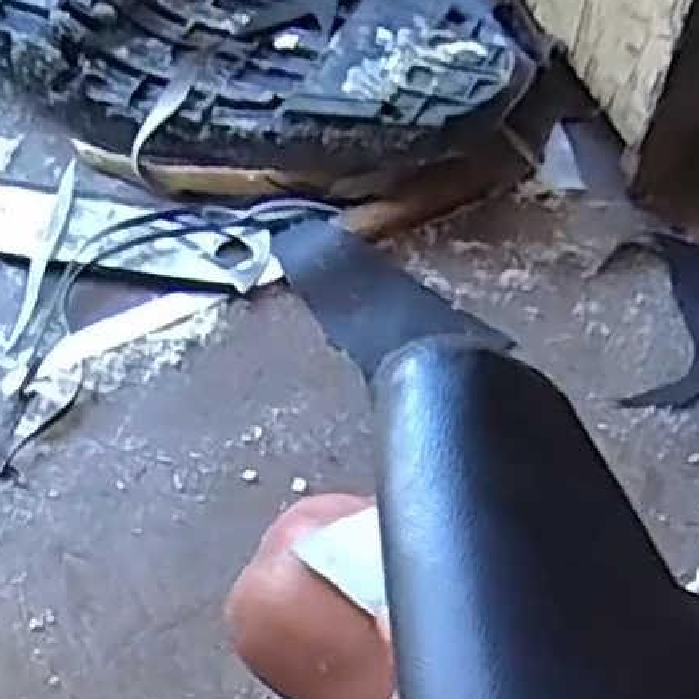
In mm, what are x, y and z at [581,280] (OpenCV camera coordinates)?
(176, -52, 867)

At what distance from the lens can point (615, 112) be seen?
87.1cm

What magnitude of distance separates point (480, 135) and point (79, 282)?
0.330 meters

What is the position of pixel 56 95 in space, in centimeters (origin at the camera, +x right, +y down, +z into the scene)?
(-25.1, -21.7, 88.7)

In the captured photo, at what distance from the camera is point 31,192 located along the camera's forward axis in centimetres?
87.3

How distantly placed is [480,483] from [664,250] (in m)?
0.566

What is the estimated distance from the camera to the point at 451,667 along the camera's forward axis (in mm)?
319

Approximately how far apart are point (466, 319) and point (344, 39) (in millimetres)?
248

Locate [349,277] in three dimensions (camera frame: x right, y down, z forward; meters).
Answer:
(-0.003, -0.055, 0.830)

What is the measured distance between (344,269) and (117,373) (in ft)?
0.633

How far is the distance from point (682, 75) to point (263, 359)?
391 mm

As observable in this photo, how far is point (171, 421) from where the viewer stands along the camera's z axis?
0.777 metres

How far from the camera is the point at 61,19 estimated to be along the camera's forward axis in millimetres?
885

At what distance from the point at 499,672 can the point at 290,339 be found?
52.2 cm

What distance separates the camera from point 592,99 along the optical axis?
908 mm

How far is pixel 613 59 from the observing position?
33.53 inches

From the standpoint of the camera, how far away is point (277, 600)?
1.623 ft

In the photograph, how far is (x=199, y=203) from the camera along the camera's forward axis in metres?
0.865
